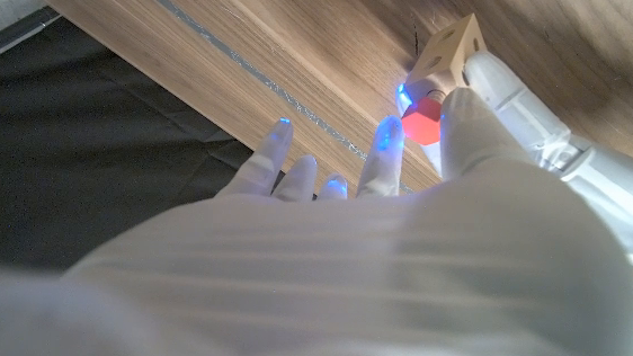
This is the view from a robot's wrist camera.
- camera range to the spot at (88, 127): 20.4 in.
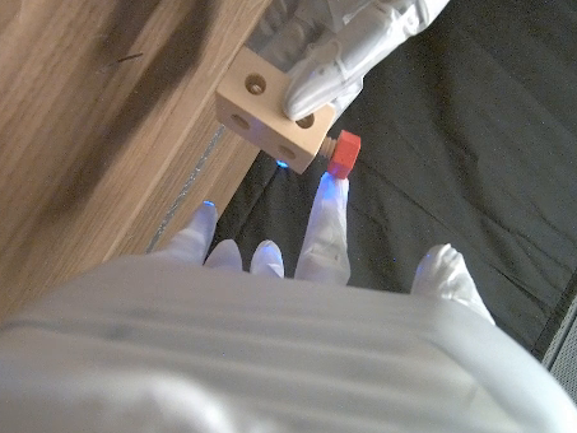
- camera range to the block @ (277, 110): 5.5 in.
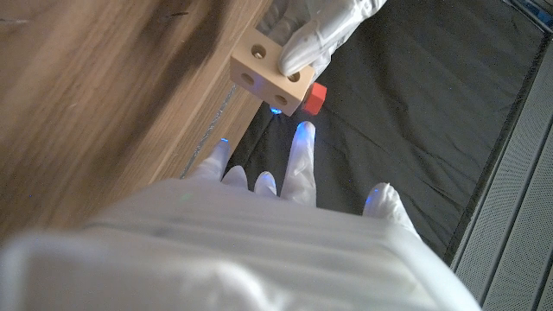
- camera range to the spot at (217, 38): 9.8 in.
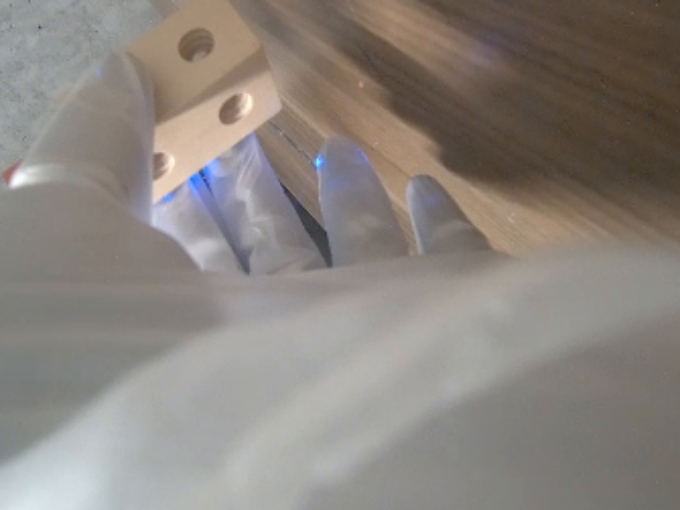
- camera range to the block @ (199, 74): 5.2 in.
